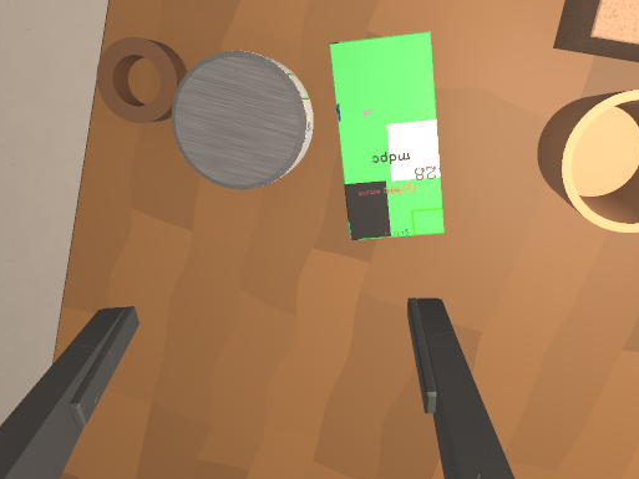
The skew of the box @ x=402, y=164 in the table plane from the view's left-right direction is 83 deg.
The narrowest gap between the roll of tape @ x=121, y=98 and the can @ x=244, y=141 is 0.4 cm.
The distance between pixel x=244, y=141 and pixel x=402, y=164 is 9.9 cm.
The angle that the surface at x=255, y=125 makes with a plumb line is 90 deg.
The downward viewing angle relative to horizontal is 72 deg.
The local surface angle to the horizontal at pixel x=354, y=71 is 0 deg.
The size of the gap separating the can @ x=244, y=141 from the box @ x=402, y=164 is 1.7 cm.
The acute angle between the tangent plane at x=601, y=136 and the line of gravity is 90 deg.
